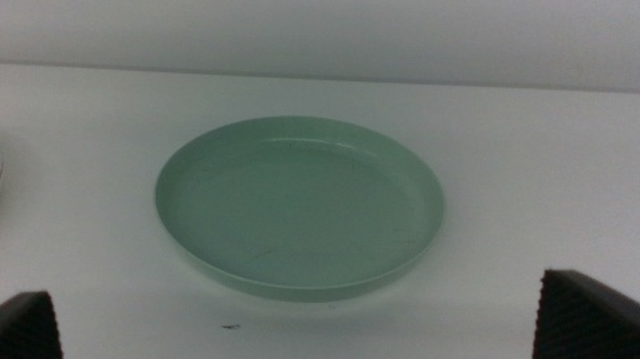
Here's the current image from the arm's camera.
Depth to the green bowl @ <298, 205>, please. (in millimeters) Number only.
416
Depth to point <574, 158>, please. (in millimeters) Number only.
502
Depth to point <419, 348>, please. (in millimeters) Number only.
327
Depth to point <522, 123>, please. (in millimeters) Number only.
545
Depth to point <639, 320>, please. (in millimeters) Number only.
103
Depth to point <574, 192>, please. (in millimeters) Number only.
460
